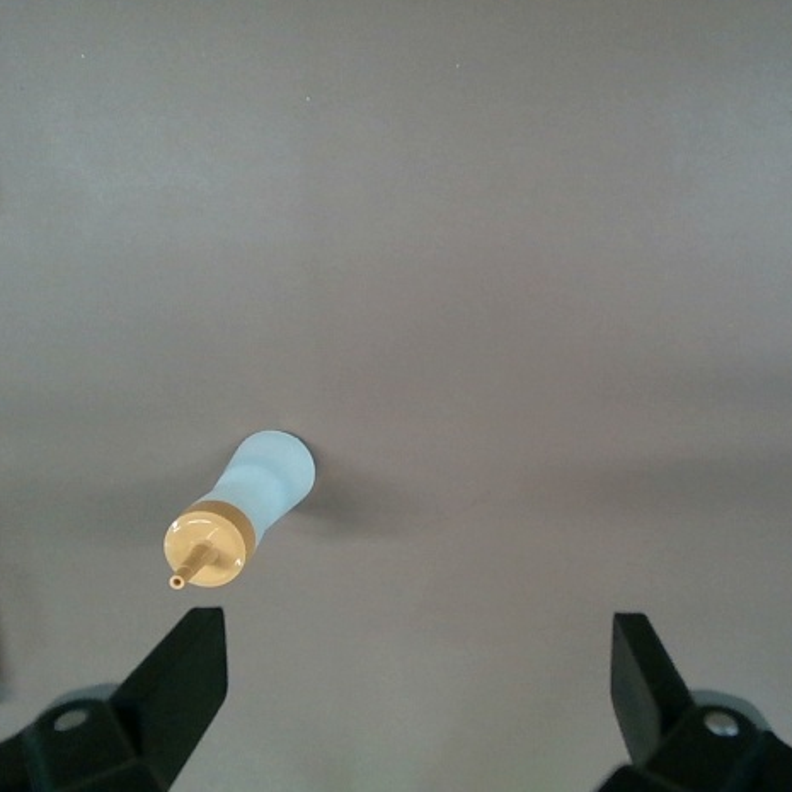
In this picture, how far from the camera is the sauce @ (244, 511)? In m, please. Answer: about 0.430 m
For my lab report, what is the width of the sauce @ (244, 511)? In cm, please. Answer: about 4.7 cm
